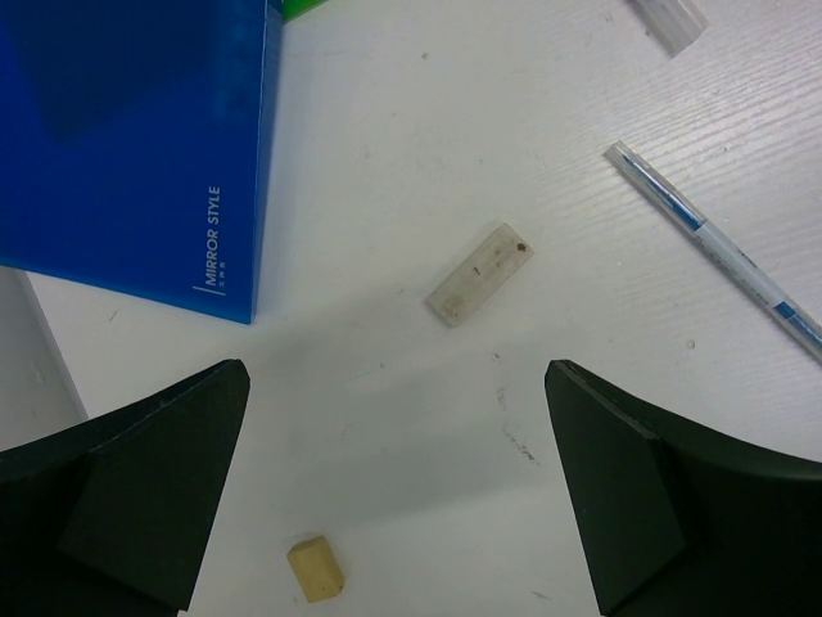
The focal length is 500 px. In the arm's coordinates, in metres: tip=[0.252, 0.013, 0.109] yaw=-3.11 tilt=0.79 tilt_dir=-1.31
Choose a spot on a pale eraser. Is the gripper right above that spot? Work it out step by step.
Pale eraser: at (501, 256)
Spot straight below the gripper: (450, 323)
Gap right in the picture ≈ 0.024 m
Gap up in the picture ≈ 0.033 m
Picture right, in the arm's axes = (cos(yaw), sin(yaw)) = (cos(-3.11), sin(-3.11)) = (-1.000, -0.032)
Picture up, in the arm's axes = (-sin(yaw), cos(yaw)) = (0.032, -1.000)
Move = gap right × picture right + gap up × picture up = 0.024 × (-1.000, -0.032) + 0.033 × (0.032, -1.000) = (-0.023, -0.034) m
Goal = tip + move = (0.252, 0.013) + (-0.023, -0.034) = (0.229, -0.021) m
Length of the move = √((-0.023)² + (-0.034)²) = 0.041 m
Lined up (within 0.02 m)? 0.041 ≥ 0.02, so no
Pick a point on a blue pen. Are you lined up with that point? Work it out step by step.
Blue pen: at (632, 166)
Spot straight below the gripper: (450, 323)
Gap right in the picture ≈ 0.082 m
Gap up in the picture ≈ 0.074 m
Picture right, in the arm's axes = (cos(yaw), sin(yaw)) = (cos(-3.11), sin(-3.11)) = (-1.000, -0.032)
Picture up, in the arm's axes = (-sin(yaw), cos(yaw)) = (0.032, -1.000)
Move = gap right × picture right + gap up × picture up = 0.082 × (-1.000, -0.032) + 0.074 × (0.032, -1.000) = (-0.080, -0.077) m
Goal = tip + move = (0.252, 0.013) + (-0.080, -0.077) = (0.172, -0.064) m
Length of the move = √((-0.080)² + (-0.077)²) = 0.111 m
Lined up (within 0.02 m)? 0.111 ≥ 0.02, so no
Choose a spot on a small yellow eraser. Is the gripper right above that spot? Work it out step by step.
Small yellow eraser: at (317, 572)
Spot straight below the gripper: (450, 323)
Gap right in the picture ≈ -0.078 m
Gap up in the picture ≈ -0.147 m
Picture right, in the arm's axes = (cos(yaw), sin(yaw)) = (cos(-3.11), sin(-3.11)) = (-1.000, -0.032)
Picture up, in the arm's axes = (-sin(yaw), cos(yaw)) = (0.032, -1.000)
Move = gap right × picture right + gap up × picture up = -0.078 × (-1.000, -0.032) + (-0.147) × (0.032, -1.000) = (0.073, 0.149) m
Goal = tip + move = (0.252, 0.013) + (0.073, 0.149) = (0.325, 0.162) m
Length of the move = √(0.073² + 0.149²) = 0.166 m
Lined up (within 0.02 m)? 0.166 ≥ 0.02, so no
